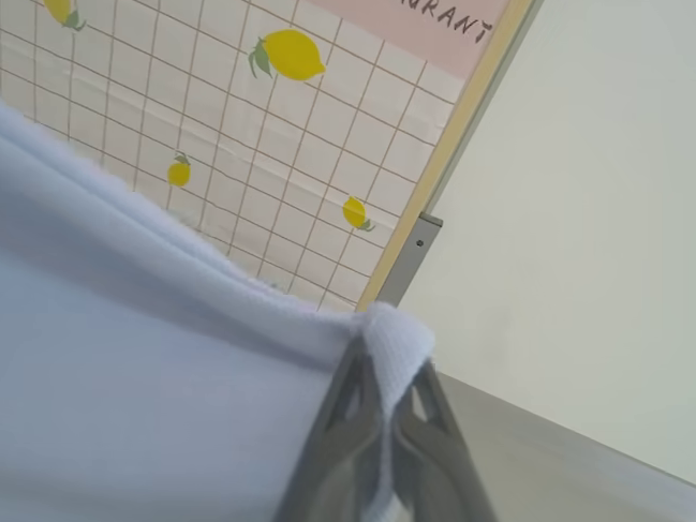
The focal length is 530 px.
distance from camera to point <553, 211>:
79 cm
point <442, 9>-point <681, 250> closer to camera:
point <442, 9>
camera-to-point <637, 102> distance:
69 cm
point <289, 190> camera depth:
70 cm
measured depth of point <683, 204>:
74 cm
